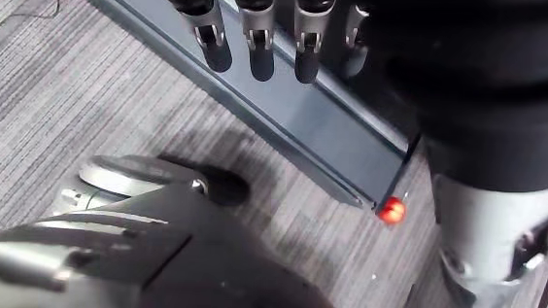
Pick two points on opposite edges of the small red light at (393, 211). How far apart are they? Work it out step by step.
Real size ≈ 6.1 cm
Edge pixels: (385, 223), (402, 201)
Size in pixels = sqrt((402 - 385)^2 + (223 - 201)^2) = 28 px
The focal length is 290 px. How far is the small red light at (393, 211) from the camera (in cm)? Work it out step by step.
Distance = focal length * real size / size in pixels = 290 * 6.1 / 28 = 63.2 cm
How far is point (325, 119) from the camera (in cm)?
49.3
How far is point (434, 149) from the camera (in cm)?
8.0
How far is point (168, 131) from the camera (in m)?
0.565
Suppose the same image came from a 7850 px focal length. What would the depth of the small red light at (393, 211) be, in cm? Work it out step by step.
Distance = focal length * real size / size in pixels = 7850 * 6.1 / 28 = 1710.2 cm
